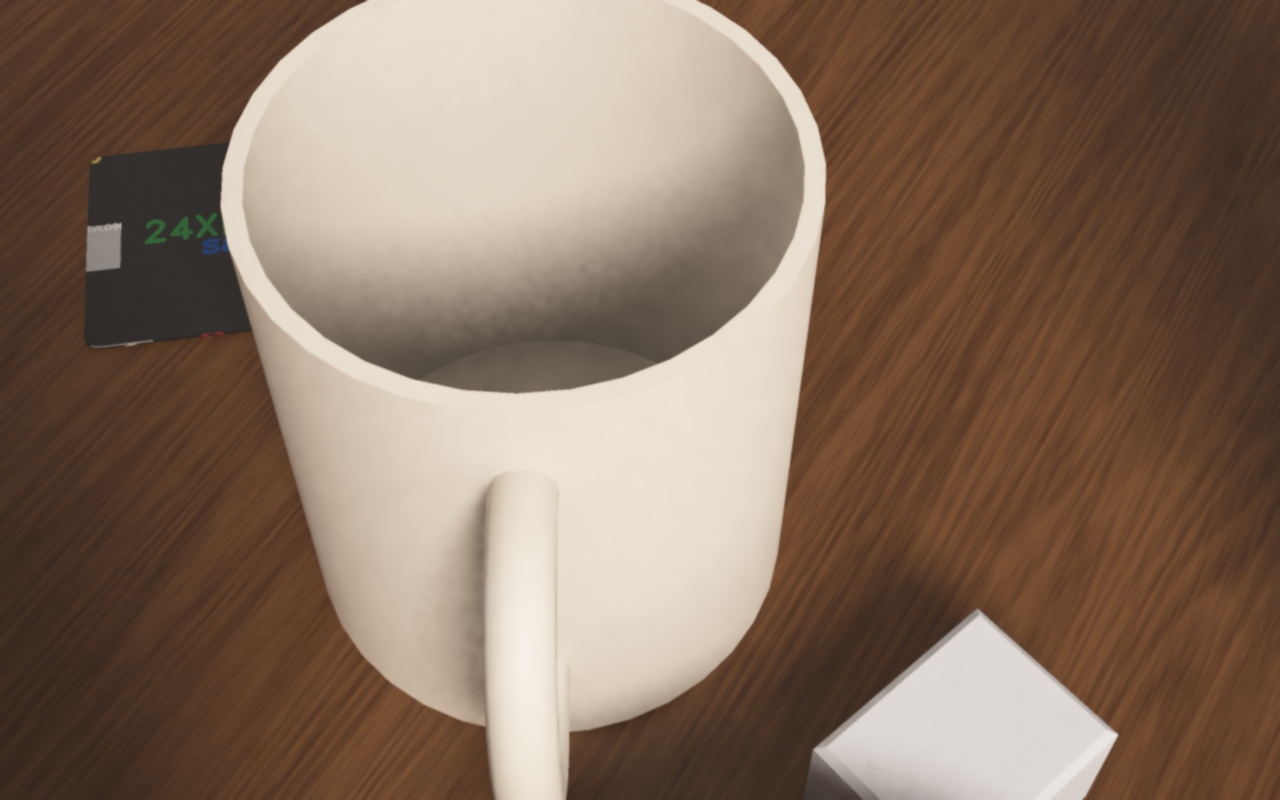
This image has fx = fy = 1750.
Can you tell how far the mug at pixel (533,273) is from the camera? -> That's 338 mm.
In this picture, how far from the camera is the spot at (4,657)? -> Roughly 318 mm from the viewpoint.
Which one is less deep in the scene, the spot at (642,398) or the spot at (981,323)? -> It's the spot at (642,398).
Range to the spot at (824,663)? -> Somewhere near 319 mm.
